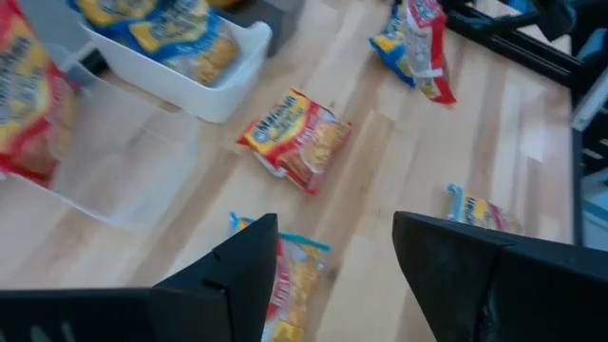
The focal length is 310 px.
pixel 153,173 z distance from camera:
373 mm
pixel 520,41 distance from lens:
638 mm
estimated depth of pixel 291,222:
384 mm
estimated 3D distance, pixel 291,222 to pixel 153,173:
179 mm
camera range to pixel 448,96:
376 mm
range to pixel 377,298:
365 mm
